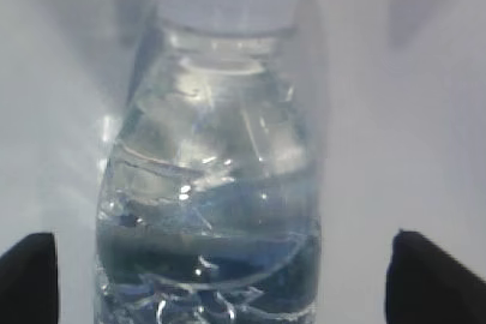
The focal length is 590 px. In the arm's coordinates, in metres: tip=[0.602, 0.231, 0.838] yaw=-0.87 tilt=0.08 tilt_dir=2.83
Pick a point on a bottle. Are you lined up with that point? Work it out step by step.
Bottle: pixel (209, 226)
Going straight down, the gripper lands at: (226, 233)
Error right in the picture ≈ -0.004 m
Error up in the picture ≈ 0.001 m
Picture right, in the arm's axes = (cos(yaw), sin(yaw)) = (cos(-0.87), sin(-0.87)) = (0.645, -0.764)
Picture up, in the arm's axes = (-sin(yaw), cos(yaw)) = (0.764, 0.645)
Move = error right * picture right + error up * picture up = -0.004 * (0.645, -0.764) + 0.001 * (0.764, 0.645) = (-0.002, 0.004) m
Target = tip + move = (0.602, 0.231) + (-0.002, 0.004) = (0.600, 0.235) m
Distance to move = sqrt((-0.002)^2 + 0.004^2) = 0.004 m
Lined up (within 0.02 m)? 0.004 < 0.02, so yes
